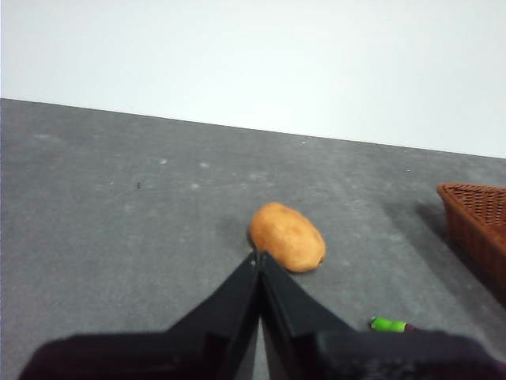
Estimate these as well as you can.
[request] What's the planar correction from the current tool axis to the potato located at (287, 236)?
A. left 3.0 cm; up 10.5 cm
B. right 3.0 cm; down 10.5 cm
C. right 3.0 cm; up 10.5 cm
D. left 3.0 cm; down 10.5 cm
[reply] B. right 3.0 cm; down 10.5 cm
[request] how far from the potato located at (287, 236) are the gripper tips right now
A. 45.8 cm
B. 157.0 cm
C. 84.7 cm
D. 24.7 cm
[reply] D. 24.7 cm
